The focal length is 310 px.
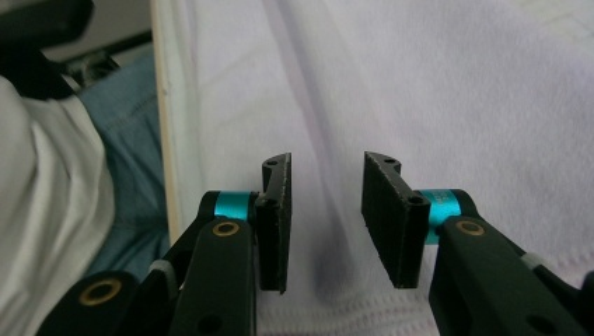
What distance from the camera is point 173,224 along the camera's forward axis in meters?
0.15

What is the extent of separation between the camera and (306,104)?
0.17 meters

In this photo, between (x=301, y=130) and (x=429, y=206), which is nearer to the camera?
(x=429, y=206)

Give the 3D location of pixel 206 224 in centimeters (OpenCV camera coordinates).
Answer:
(-2.1, 1.3, 7.1)

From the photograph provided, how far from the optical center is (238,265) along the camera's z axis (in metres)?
0.06

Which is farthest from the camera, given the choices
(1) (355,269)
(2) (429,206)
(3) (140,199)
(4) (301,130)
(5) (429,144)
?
(3) (140,199)

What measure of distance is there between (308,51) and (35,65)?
42.4cm

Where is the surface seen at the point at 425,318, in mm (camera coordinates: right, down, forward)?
(40, 47, 94)

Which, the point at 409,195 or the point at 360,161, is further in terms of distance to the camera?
the point at 360,161

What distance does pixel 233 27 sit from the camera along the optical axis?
0.737ft

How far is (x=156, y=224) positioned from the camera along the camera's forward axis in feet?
1.03

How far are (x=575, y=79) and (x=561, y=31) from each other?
3.5 cm

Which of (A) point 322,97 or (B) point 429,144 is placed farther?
(A) point 322,97

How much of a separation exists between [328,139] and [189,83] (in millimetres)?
108

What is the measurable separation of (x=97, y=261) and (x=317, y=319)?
22.5 centimetres

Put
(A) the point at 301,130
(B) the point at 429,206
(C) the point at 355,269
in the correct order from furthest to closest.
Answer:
(A) the point at 301,130
(C) the point at 355,269
(B) the point at 429,206

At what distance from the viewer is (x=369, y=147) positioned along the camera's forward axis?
0.502 ft

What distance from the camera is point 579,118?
0.14m

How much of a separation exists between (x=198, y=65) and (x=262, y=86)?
2.27 inches

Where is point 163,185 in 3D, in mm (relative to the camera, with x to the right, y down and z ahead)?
(-147, 20, 335)

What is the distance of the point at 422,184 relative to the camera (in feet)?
0.45

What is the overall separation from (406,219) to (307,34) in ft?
0.54

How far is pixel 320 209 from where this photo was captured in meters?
0.13
